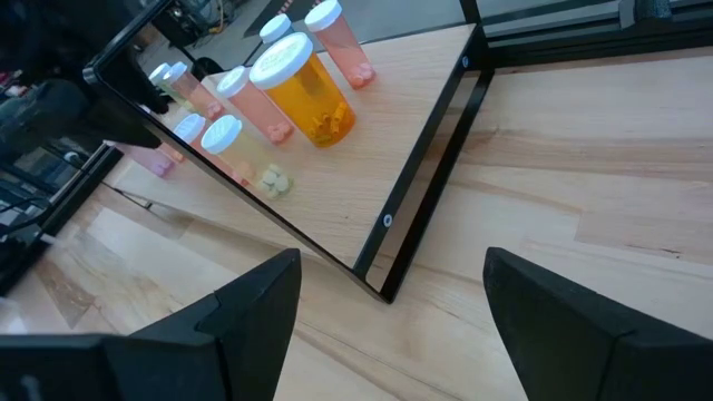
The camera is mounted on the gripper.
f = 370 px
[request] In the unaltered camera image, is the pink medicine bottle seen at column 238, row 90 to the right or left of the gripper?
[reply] Left
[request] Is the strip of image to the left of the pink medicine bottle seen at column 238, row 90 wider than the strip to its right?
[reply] No
